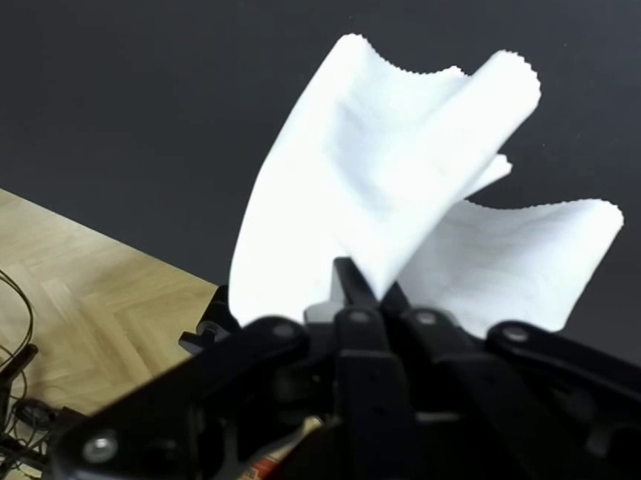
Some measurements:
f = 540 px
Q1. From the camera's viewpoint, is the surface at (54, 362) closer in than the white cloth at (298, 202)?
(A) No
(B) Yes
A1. (A) No

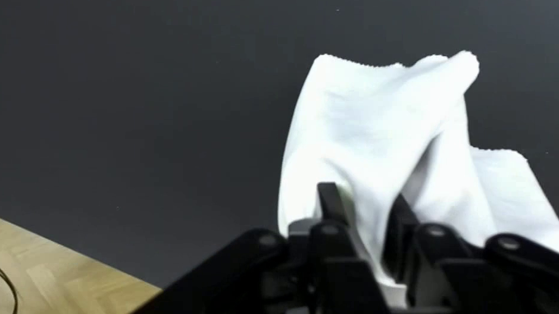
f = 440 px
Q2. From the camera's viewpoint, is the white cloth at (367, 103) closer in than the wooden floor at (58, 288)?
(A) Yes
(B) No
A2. (A) Yes

